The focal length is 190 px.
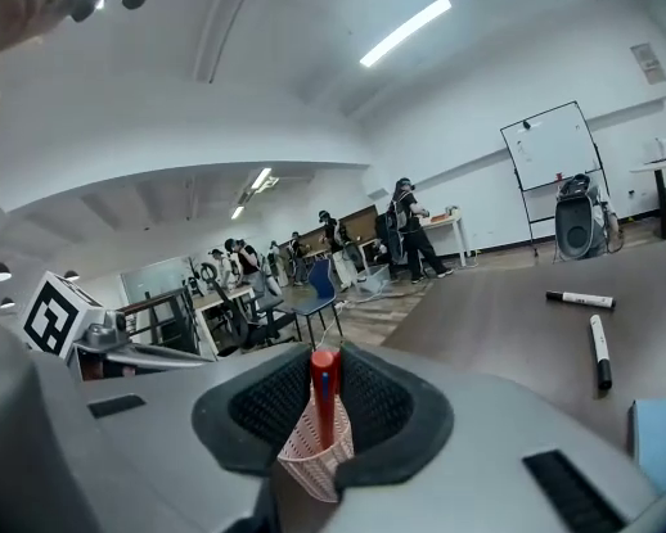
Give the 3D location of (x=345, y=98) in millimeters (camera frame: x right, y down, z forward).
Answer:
(237, -2956, 2698)

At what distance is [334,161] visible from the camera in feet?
9.206

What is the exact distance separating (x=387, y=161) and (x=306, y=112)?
1.706m

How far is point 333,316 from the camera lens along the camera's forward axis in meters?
2.591

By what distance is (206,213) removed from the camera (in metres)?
5.318

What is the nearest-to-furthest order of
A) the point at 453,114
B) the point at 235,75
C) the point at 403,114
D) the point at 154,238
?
1. the point at 235,75
2. the point at 453,114
3. the point at 403,114
4. the point at 154,238

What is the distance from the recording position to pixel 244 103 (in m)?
1.873

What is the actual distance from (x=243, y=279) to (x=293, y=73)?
321.4 cm

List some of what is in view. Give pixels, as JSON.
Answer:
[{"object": "pen", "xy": [324, 394]}, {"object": "holder", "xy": [307, 464]}]

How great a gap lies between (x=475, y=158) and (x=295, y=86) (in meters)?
2.966

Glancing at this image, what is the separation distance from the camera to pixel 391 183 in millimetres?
3391

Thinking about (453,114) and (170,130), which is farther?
(453,114)

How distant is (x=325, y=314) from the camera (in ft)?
9.142

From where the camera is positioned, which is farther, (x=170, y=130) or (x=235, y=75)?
(x=235, y=75)

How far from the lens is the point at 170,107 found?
130.7cm

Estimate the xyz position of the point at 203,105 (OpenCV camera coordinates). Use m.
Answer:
(-1.513, -1.841, 1.549)

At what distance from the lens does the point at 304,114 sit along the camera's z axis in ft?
8.152

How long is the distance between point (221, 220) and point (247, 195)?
5.399 ft
